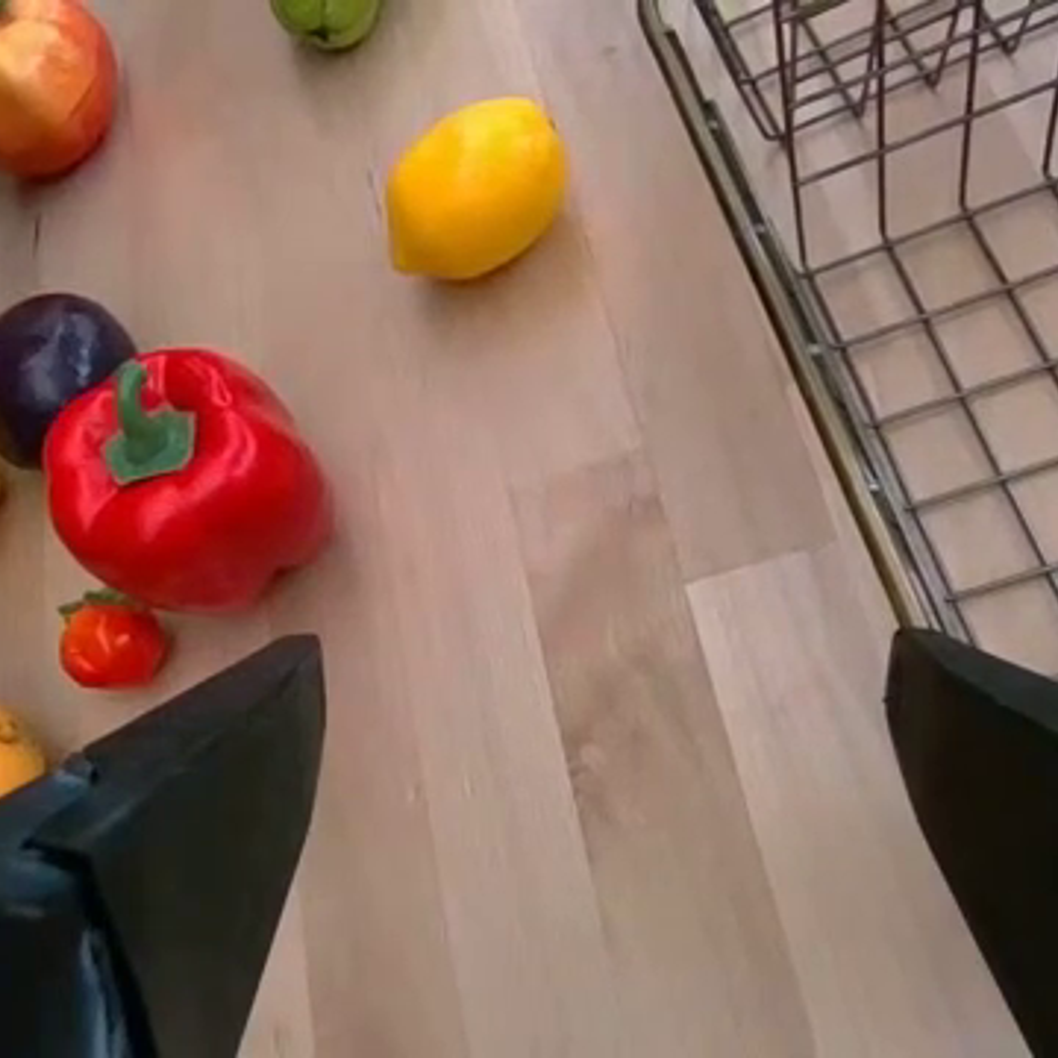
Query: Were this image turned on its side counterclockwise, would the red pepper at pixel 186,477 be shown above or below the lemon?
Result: below
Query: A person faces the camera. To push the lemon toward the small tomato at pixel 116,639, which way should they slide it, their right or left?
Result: right
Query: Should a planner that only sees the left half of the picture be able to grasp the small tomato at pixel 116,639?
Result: yes
